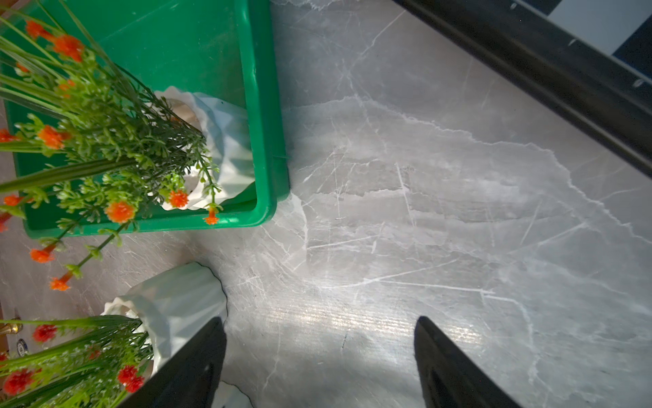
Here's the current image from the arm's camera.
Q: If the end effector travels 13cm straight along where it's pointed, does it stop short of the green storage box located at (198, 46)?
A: Yes
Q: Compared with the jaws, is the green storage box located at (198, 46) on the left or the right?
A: Left
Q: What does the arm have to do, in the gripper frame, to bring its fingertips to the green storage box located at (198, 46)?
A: Left 13.5cm, then up 11.6cm, then forward 23.0cm
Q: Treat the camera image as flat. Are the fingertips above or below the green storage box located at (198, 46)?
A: Below
